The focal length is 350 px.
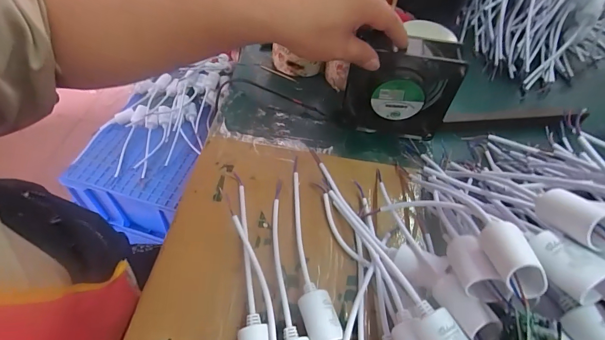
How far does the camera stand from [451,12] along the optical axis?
22.59 inches

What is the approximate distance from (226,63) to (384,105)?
608 mm

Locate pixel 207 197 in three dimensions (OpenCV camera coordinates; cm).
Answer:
(-10.4, 3.0, 37.9)

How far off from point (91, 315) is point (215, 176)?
17.6 cm

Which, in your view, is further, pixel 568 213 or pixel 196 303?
pixel 196 303

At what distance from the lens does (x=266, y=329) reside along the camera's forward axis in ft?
0.912

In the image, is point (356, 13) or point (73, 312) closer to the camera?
point (73, 312)

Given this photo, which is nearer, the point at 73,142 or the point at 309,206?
the point at 309,206

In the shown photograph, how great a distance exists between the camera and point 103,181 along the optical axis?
29.05 inches

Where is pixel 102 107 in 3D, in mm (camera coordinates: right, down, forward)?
(-861, -269, 1505)

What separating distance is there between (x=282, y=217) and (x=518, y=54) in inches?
18.15

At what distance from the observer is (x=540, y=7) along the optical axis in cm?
50.2

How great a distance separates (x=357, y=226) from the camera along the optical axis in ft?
1.103

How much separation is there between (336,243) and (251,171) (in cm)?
12.7

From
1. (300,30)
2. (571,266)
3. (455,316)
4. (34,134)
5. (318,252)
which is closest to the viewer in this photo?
(571,266)

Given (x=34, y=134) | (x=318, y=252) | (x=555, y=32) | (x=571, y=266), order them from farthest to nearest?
(x=34, y=134)
(x=555, y=32)
(x=318, y=252)
(x=571, y=266)

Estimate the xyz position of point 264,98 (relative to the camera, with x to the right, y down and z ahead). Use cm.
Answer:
(-5.3, -9.8, 48.1)

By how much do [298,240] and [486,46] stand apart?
0.459 metres

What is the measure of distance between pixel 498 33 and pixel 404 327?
49.9cm

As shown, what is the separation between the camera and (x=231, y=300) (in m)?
0.307

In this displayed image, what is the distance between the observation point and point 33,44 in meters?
0.271

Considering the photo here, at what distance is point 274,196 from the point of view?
38.3 centimetres

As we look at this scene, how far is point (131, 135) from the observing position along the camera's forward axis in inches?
31.47
